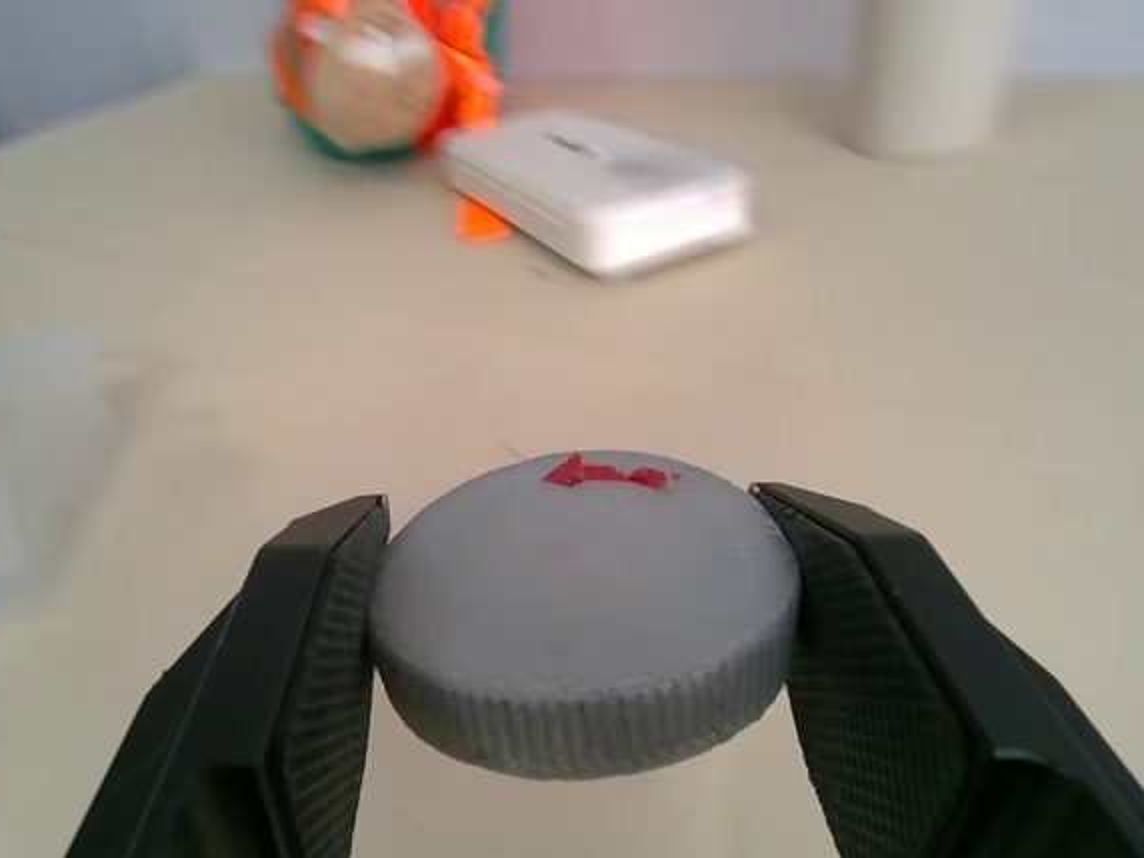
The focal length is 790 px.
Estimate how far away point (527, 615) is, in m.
0.079
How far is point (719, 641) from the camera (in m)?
0.074
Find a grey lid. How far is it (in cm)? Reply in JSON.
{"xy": [597, 629], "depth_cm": 7.6}
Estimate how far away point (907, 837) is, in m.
0.065
